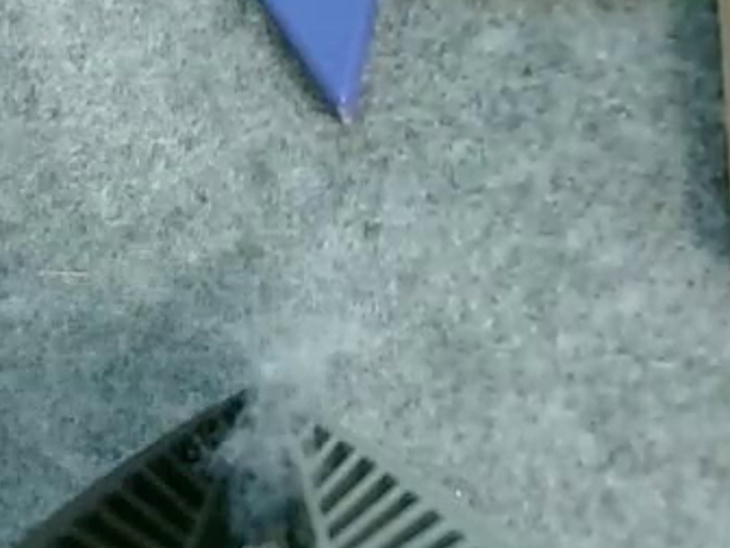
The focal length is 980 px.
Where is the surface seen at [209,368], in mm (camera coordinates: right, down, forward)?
(-22, 13, 137)

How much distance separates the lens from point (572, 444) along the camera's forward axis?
5.08 inches

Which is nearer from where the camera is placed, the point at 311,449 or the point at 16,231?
the point at 311,449

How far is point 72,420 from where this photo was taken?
139 millimetres

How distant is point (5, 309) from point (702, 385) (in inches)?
3.81

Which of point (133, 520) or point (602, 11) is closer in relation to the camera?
point (133, 520)

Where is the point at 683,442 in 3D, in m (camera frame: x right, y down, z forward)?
(0.040, 0.021, 0.128)

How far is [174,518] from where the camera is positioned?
0.110 meters

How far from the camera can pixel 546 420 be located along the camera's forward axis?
130 millimetres

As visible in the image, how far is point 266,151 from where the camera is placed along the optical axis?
0.139m

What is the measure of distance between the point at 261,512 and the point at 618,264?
0.184ft

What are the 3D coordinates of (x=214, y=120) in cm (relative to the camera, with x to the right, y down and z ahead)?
(-2.2, -2.2, 14.0)

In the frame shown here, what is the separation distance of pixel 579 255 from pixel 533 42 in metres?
0.030

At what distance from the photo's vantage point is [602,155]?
0.435 feet

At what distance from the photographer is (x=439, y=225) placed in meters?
0.134

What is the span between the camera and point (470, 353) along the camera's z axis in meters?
0.132

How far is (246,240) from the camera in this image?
13.8 centimetres

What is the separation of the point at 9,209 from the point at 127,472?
0.169 ft

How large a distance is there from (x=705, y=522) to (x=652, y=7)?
67 mm
